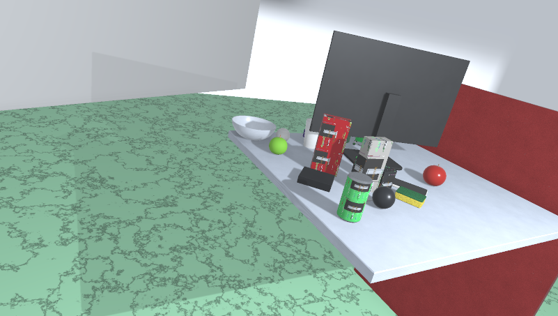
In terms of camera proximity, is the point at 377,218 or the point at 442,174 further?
the point at 442,174

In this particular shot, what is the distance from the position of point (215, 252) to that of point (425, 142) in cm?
134.5

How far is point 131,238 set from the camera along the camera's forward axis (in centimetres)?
214.4

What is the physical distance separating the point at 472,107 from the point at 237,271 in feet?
4.81

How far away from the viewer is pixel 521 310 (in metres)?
1.44

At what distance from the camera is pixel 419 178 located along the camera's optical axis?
4.593ft

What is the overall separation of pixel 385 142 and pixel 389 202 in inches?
7.37

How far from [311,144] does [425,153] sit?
0.67 metres

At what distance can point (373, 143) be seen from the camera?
42.96 inches

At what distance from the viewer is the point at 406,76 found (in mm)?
1375

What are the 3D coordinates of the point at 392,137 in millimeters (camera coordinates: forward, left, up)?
(1468, -459, 84)

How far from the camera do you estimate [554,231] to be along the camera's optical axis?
46.77 inches

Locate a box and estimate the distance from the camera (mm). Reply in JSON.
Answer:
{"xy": [373, 158], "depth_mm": 1118}

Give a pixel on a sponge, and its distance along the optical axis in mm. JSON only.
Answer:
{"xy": [410, 197], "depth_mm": 1146}

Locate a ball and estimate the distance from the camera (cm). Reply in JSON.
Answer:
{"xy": [383, 197], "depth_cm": 104.5}

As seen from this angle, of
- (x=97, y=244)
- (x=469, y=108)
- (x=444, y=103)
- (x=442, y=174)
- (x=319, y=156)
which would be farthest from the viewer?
(x=97, y=244)

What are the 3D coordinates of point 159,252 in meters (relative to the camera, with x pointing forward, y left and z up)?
(2.079, 0.681, -0.536)

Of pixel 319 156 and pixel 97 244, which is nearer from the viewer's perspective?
pixel 319 156

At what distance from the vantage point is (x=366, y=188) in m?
0.93

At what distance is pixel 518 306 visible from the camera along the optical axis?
145.3cm
